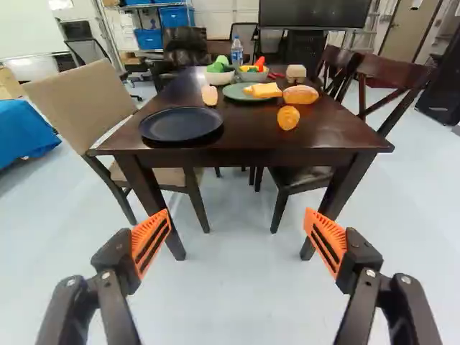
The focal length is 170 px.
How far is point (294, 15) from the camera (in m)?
2.81
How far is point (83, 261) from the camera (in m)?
0.88
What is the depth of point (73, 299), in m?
0.09
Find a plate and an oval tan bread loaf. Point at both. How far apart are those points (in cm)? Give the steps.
Plate: pixel (184, 123), depth ~ 53.8 cm
Oval tan bread loaf: pixel (299, 93), depth ~ 65.5 cm
Offset across the image ~ 43.2 cm
Depth offset = 65.5 - 53.8 = 11.7 cm
Straight-line distance = sqrt(offset across the image**2 + depth offset**2) = sqrt(43.2**2 + 11.7**2) = 44.8 cm
